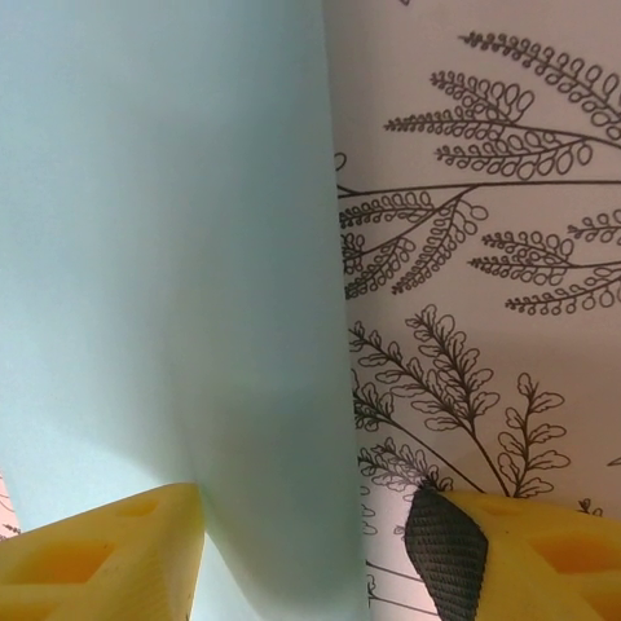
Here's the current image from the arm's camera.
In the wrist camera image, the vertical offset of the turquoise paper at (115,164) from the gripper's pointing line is 59 millimetres up.
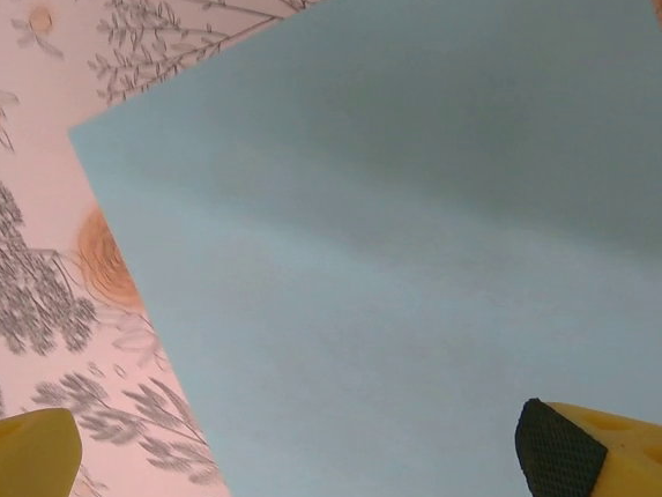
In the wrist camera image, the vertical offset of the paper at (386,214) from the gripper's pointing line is 19 millimetres up.
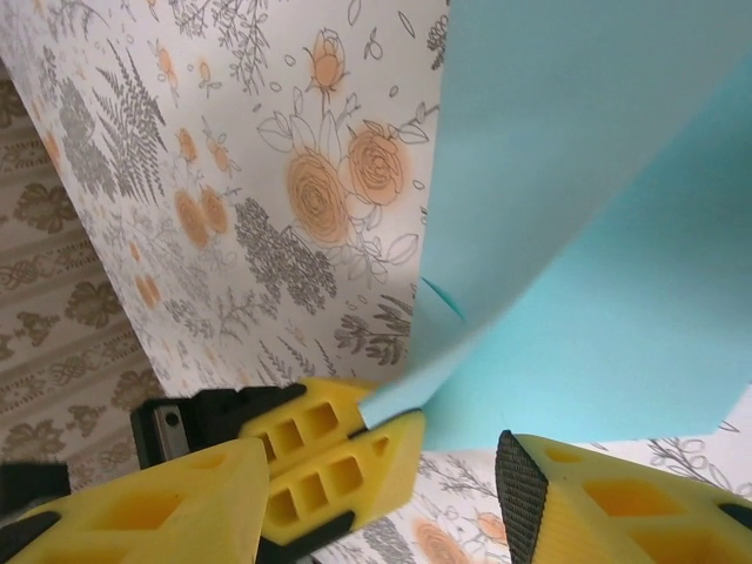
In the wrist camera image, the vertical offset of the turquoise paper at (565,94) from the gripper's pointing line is 66 millimetres up.
